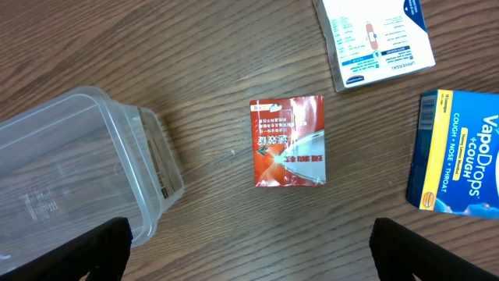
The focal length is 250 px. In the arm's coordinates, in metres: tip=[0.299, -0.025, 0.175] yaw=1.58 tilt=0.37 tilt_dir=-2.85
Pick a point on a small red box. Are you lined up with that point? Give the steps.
Small red box: at (286, 118)
Going straight down, the gripper lands at: (264, 163)
Error right in the picture ≈ 0.020 m
Error up in the picture ≈ 0.044 m
Picture right, in the arm's axes = (cos(yaw), sin(yaw)) = (cos(1.58), sin(1.58)) = (-0.009, 1.000)
Picture up, in the arm's axes = (-sin(yaw), cos(yaw)) = (-1.000, -0.009)
Move = error right * picture right + error up * picture up = 0.020 * (-0.009, 1.000) + 0.044 * (-1.000, -0.009) = (-0.044, 0.020) m
New position = tip + move = (0.299, -0.025) + (-0.044, 0.020) = (0.255, -0.005) m
Distance to move = sqrt((-0.044)^2 + 0.020^2) = 0.048 m
Lined up (within 0.02 m)? 0.048 >= 0.02, so no
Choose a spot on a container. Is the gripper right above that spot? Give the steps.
Container: at (90, 172)
Going straight down, the gripper lands at: (264, 163)
Error right in the picture ≈ -0.215 m
Error up in the picture ≈ -0.023 m
Picture right, in the arm's axes = (cos(yaw), sin(yaw)) = (cos(1.58), sin(1.58)) = (-0.009, 1.000)
Picture up, in the arm's axes = (-sin(yaw), cos(yaw)) = (-1.000, -0.009)
Move = error right * picture right + error up * picture up = -0.215 * (-0.009, 1.000) + (-0.023) * (-1.000, -0.009) = (0.025, -0.215) m
New position = tip + move = (0.299, -0.025) + (0.025, -0.215) = (0.324, -0.240) m
Distance to move = sqrt(0.025^2 + (-0.215)^2) = 0.216 m
Lined up (within 0.02 m)? 0.216 >= 0.02, so no
